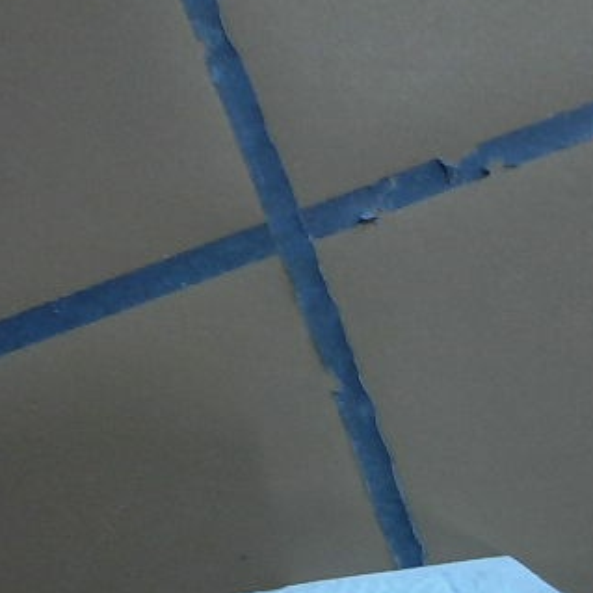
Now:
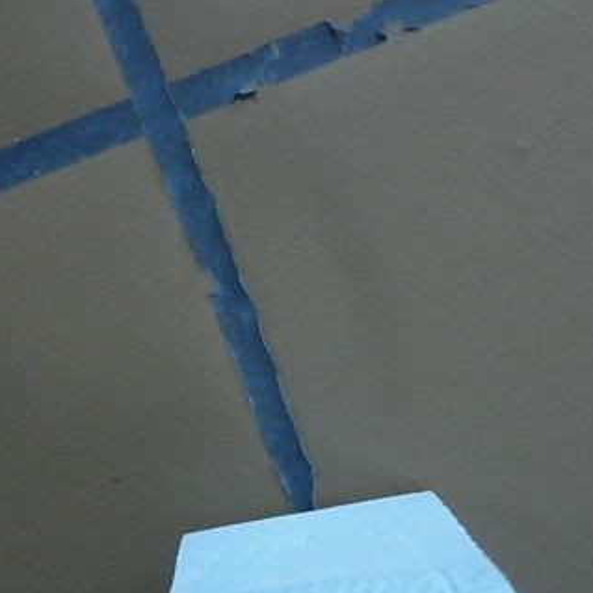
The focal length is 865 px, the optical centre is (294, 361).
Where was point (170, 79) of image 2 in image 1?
[301, 205]
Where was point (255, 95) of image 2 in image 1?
[375, 220]
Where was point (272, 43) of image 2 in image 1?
[390, 176]
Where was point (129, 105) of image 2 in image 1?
[265, 227]
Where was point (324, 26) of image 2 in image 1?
[436, 163]
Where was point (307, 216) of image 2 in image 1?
[420, 325]
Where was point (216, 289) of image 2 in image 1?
[338, 387]
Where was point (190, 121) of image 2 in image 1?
[318, 242]
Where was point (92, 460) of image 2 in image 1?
[226, 539]
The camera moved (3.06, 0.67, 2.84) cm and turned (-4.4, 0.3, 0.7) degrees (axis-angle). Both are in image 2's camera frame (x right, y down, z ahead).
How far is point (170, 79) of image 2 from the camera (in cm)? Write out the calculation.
In image 1: (301, 205)
Lens distortion: small
Corrected for the turn = (301, 205) rotated by (4.4, -0.3, -0.7) degrees = (294, 135)
Disparity in x = 294 − 170 = 124 px
Pixels from centre = 294 − 294 = 0 px
Depth = (focal length × move right − pixels from centre × move ahead) ÷ disparity = (865 × 3.06 − 0 × 2.84) ÷ 124 = (2646.9 − 0) ÷ 124 = 2646.9 ÷ 124 = 21.3 cm
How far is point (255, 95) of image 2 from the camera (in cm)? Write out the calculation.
In image 1: (375, 220)
Lens distortion: small
Corrected for the turn = (375, 220) rotated by (4.4, -0.3, -0.7) degrees = (370, 150)
Disparity in x = 370 − 255 = 115 px
Pixels from centre = 370 − 294 = 76 px
Depth = (focal length × move right − pixels from centre × move ahead) ÷ disparity = (865 × 3.06 − 76 × 2.84) ÷ 115 = (2646.9 − 215.84) ÷ 115 = 2431.06 ÷ 115 = 21.1 cm
